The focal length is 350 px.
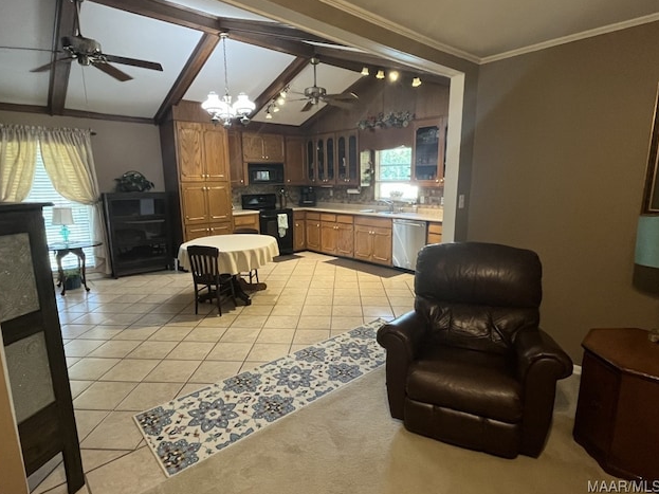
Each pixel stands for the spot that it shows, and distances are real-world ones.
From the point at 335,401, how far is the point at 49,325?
168 cm

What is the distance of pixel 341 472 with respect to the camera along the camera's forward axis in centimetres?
178

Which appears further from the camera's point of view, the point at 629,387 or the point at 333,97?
the point at 333,97

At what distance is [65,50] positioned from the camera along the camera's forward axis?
8.99 feet

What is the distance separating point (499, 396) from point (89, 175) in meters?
5.93

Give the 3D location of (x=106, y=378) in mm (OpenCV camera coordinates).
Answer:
(-1735, 1019, 2684)

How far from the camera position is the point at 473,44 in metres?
2.65

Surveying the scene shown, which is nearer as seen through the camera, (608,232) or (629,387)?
(629,387)

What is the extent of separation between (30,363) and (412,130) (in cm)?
521

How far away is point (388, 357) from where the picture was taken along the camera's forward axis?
2023 mm

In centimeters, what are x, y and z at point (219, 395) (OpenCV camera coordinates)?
(-77, 104, 243)

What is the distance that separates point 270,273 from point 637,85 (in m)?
4.68

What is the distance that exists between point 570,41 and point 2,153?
20.6 feet

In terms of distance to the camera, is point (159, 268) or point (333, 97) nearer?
point (333, 97)

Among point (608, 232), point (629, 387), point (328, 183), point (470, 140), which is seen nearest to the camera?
point (629, 387)

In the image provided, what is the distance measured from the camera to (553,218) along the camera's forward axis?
2.73 meters

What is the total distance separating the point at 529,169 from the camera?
280cm

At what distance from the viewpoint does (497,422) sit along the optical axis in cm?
181

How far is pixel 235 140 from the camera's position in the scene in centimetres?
646

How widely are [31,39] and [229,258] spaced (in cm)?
297

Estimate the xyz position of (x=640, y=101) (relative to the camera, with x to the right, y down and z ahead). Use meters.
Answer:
(2.01, -0.95, 2.28)

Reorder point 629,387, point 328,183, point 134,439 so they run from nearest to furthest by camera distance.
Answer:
point 629,387 → point 134,439 → point 328,183

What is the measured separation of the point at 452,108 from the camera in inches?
121
